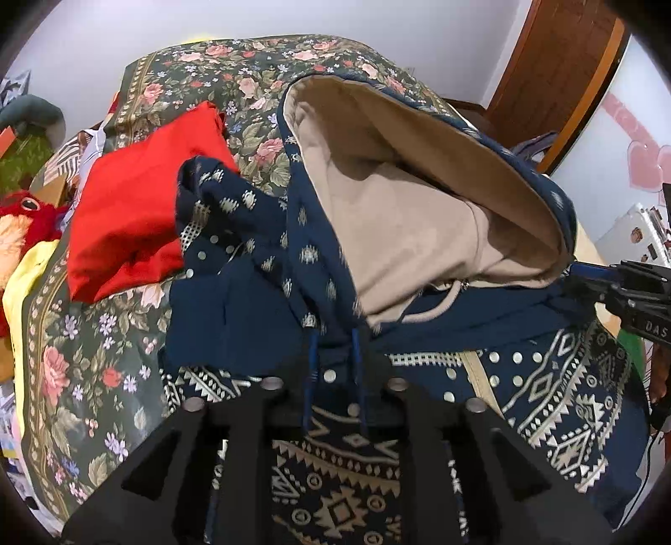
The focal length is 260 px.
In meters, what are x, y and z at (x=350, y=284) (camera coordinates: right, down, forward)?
(0.007, 0.007, 0.136)

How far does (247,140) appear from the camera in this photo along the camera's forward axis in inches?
12.14

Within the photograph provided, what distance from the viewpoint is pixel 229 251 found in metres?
0.205

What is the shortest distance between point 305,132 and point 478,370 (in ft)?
0.719

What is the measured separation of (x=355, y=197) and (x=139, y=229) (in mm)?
203

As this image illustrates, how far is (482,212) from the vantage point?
17.6cm

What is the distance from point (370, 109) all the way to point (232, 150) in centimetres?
23.0

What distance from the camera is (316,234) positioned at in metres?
0.141

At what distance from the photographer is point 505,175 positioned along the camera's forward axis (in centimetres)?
14.0

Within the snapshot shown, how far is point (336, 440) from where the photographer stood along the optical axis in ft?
0.433

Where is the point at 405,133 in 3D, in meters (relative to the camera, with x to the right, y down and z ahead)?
(0.051, -0.101, 0.166)

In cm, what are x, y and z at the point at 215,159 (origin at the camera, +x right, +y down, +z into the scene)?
(-9.0, -8.4, 16.5)

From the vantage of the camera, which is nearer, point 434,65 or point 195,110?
point 195,110

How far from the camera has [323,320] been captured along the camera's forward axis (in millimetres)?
142

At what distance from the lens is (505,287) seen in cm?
18.7

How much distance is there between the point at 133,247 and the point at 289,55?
544 mm

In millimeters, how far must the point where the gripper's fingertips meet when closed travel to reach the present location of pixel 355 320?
15

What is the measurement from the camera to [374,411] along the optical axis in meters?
0.069

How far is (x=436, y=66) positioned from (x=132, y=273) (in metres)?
1.996

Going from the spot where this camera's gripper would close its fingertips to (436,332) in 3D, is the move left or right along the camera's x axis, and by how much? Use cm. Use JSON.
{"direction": "right", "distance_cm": 7.0}

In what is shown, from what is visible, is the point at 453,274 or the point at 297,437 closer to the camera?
the point at 297,437

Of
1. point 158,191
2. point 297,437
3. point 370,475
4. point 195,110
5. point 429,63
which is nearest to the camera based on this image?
point 297,437

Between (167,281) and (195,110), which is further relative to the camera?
(195,110)

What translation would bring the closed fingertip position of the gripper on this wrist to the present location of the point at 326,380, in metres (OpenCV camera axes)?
(-0.006, 0.035, 0.025)

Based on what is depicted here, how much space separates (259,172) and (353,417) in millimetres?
272

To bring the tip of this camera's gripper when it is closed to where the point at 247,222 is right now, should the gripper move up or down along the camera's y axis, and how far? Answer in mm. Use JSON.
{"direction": "up", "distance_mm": 68}

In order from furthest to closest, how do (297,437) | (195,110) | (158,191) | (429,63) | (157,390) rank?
(429,63)
(195,110)
(158,191)
(157,390)
(297,437)
